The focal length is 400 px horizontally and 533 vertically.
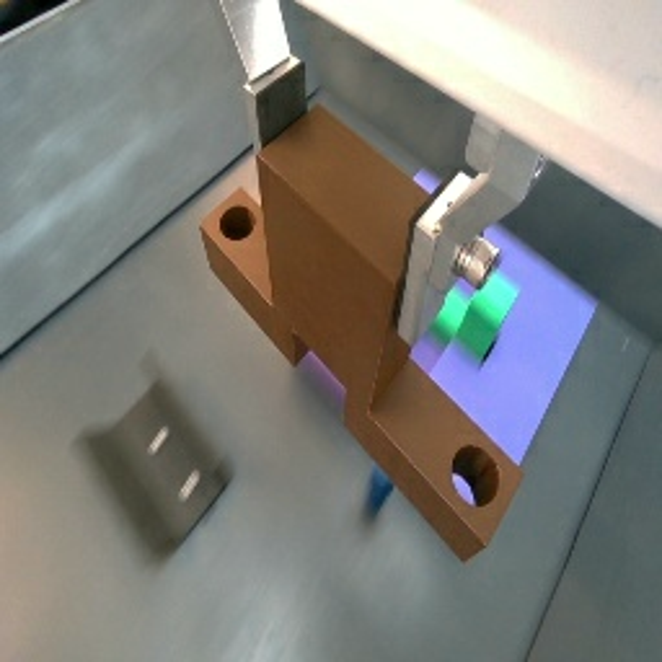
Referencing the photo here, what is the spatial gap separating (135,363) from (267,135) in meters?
0.369

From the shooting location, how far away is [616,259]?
46.1 centimetres

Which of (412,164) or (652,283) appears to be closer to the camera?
(652,283)

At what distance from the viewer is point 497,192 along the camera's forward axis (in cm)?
9.0

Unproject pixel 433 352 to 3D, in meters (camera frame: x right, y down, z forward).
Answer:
(0.115, 0.018, 0.424)

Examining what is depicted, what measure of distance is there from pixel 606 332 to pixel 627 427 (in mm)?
99

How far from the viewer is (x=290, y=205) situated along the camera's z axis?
14.1 cm

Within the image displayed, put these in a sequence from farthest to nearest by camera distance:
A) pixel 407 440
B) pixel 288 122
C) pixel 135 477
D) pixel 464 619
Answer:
pixel 135 477 > pixel 464 619 > pixel 407 440 > pixel 288 122

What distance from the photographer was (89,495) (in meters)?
0.392

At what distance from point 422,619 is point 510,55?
0.371 meters

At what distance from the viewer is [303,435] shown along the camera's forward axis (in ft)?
1.379

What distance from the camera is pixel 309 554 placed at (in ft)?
1.227

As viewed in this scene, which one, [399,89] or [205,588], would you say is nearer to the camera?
[205,588]

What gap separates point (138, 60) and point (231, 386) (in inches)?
13.31

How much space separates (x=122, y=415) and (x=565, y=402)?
478 millimetres

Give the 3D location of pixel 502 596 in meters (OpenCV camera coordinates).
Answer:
(0.162, 0.180, 0.361)

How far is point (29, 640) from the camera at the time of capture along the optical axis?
13.49 inches

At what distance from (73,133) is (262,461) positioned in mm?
368

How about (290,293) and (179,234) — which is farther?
(179,234)

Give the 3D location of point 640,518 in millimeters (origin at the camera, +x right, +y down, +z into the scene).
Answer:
(278, 124, 351)

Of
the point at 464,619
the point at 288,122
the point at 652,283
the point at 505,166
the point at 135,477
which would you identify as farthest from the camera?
the point at 652,283

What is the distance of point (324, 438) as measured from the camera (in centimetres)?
41.9

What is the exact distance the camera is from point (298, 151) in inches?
5.62
